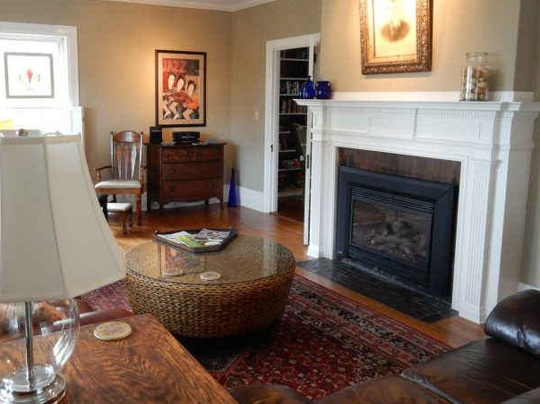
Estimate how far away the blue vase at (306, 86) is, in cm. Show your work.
Endpoints: (308, 76), (308, 99)
Real size ≈ 20.3 cm
Size in the image = 99 - 76 = 23 px
Focal length ≈ 510 px
Distance from the camera = focal length * real size / size in the image = 510 * 20.3 / 23 = 450.1 cm
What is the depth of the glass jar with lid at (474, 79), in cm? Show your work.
Endpoints: (475, 52), (473, 101)
Real size ≈ 30.4 cm
Size in the image = sqrt((475 - 473)^2 + (101 - 52)^2) = 49 px
Distance from the camera = focal length * real size / size in the image = 510 * 30.4 / 49 = 316.4 cm
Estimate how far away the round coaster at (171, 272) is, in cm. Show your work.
Endpoints: (162, 272), (183, 272)
Real size ≈ 11.5 cm
Size in the image = 183 - 162 = 21 px
Distance from the camera = focal length * real size / size in the image = 510 * 11.5 / 21 = 279.3 cm
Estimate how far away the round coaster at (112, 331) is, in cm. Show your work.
Endpoints: (93, 332), (132, 330)
Real size ≈ 11.6 cm
Size in the image = sqrt((132 - 93)^2 + (332 - 330)^2) = 39 px
Distance from the camera = focal length * real size / size in the image = 510 * 11.6 / 39 = 151.7 cm
